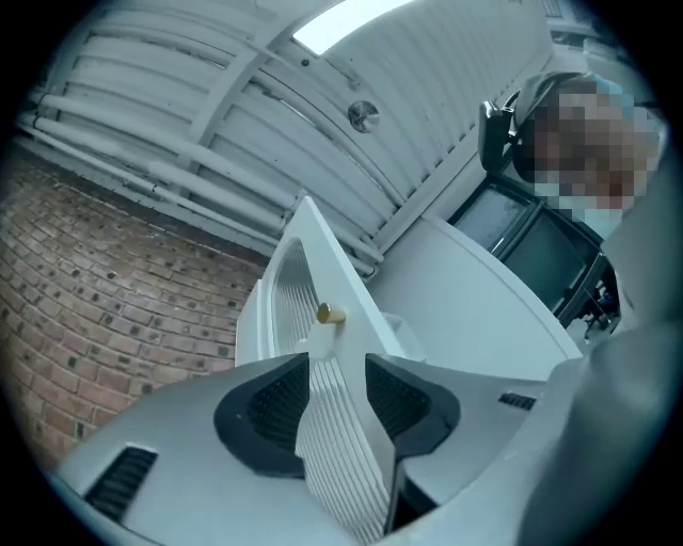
In this picture, how far from the camera is the knob at (331, 315), in m? Just the number.
Answer: 0.14
As seen in the photo, which lies farther from the camera: pixel (314, 149) or pixel (366, 274)?
Answer: pixel (366, 274)
how far is it pixel (421, 263) to the knob at (331, 315)
Measure in m. Just the number.
Answer: 1.51
So how far is pixel (366, 274) from pixel (430, 163), in m? Just the number.
Answer: 1.41
Where along the depth axis is pixel (446, 204), counting from the camera, in m? Just the number.
Answer: 1.46
